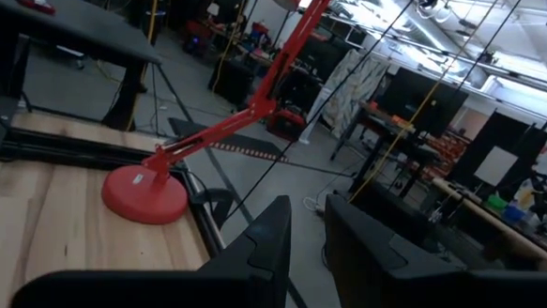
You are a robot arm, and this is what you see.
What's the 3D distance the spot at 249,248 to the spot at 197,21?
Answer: 5.90m.
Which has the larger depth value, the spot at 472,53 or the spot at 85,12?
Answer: The spot at 472,53.
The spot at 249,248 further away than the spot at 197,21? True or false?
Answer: False.
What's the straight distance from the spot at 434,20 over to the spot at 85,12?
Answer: 4.70m.
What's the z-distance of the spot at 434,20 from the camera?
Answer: 4.35m.
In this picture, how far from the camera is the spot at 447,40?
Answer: 4.55m.
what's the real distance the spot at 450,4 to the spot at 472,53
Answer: 0.83m.
